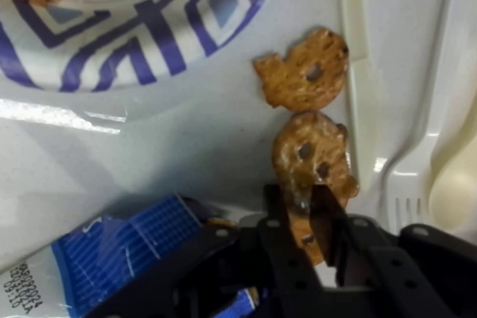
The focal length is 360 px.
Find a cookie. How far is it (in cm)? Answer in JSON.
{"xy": [304, 79], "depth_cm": 16.0}
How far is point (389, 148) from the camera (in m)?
0.18
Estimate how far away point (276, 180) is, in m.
0.18
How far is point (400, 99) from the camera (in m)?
0.18
